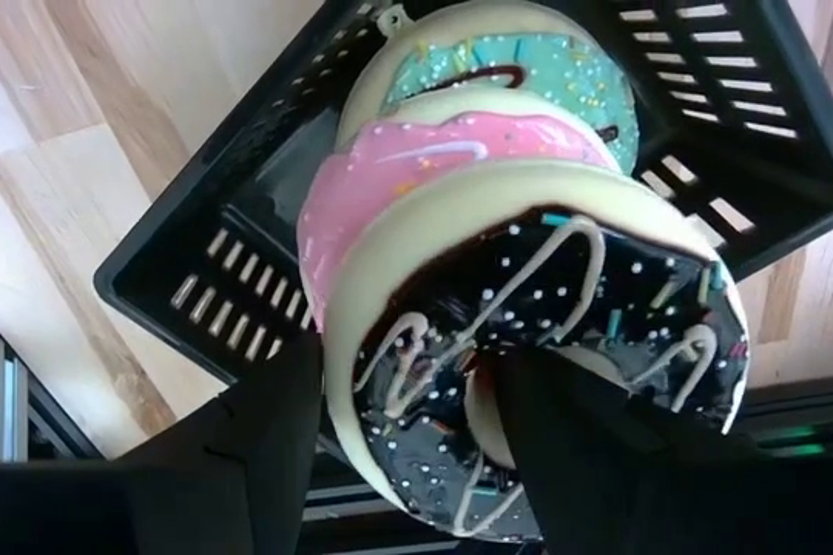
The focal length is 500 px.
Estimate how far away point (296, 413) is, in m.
0.081
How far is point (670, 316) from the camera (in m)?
0.087
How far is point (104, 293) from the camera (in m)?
0.131
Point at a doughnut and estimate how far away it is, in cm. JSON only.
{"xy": [499, 43], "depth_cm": 10.0}
